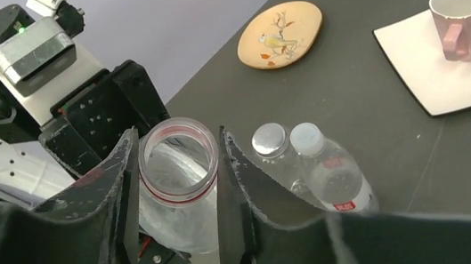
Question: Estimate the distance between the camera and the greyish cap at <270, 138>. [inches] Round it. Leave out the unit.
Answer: 20

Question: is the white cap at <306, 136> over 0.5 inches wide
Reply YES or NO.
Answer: YES

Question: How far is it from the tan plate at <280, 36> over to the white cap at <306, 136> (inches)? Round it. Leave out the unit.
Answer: 19

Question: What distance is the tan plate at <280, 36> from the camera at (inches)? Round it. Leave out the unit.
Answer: 32

